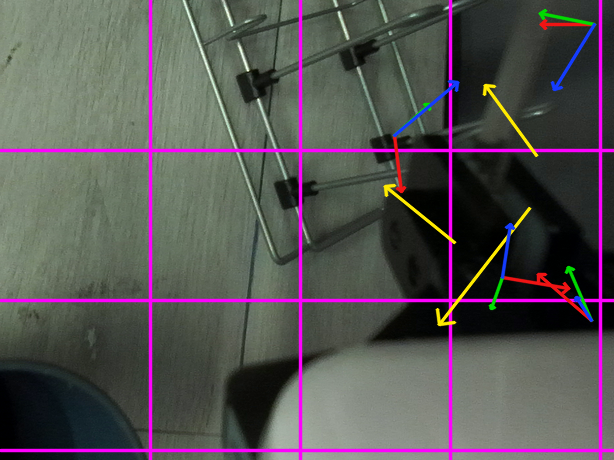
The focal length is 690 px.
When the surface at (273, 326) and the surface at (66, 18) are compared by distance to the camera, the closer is the surface at (66, 18).
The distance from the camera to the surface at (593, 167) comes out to 0.511 m.
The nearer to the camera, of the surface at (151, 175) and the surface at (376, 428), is the surface at (376, 428).
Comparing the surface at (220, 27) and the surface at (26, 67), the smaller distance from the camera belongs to the surface at (26, 67).
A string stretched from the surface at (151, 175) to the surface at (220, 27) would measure 0.105 m.
